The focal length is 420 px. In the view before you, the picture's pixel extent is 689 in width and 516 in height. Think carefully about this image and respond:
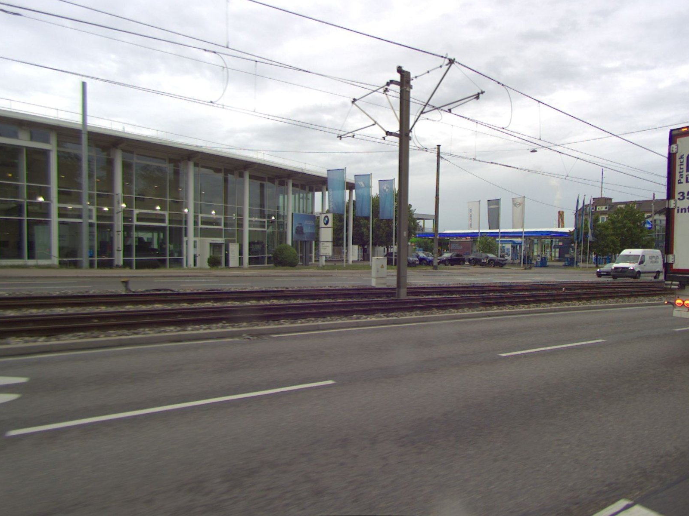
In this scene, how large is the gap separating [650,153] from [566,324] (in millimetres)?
4036

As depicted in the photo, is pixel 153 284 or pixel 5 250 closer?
pixel 153 284

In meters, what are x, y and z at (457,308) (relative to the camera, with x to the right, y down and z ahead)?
(3.11, 1.34, 11.55)

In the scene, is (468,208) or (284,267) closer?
(284,267)

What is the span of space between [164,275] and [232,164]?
17079 millimetres

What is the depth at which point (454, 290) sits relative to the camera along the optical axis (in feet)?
56.8

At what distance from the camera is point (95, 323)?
7.90m

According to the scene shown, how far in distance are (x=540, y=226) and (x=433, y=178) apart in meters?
39.8

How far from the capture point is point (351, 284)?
60.0 feet

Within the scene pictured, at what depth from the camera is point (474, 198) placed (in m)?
54.5

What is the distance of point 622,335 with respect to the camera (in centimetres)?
821

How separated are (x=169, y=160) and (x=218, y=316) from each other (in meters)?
29.7

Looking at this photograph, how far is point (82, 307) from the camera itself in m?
10.6

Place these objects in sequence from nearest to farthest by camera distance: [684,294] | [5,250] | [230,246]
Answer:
[684,294]
[5,250]
[230,246]

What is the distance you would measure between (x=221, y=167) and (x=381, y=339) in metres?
33.6

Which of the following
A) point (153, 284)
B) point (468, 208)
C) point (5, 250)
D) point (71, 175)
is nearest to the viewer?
point (153, 284)

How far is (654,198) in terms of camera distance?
25.3 feet

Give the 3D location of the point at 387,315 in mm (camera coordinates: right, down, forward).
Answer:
(1043, 1316, 10081)

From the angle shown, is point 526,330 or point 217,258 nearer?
point 526,330

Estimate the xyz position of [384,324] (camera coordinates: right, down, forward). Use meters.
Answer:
(0.91, 1.44, 9.46)

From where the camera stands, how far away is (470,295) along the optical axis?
14589 millimetres

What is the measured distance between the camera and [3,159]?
6122cm

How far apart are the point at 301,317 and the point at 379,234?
5839 cm
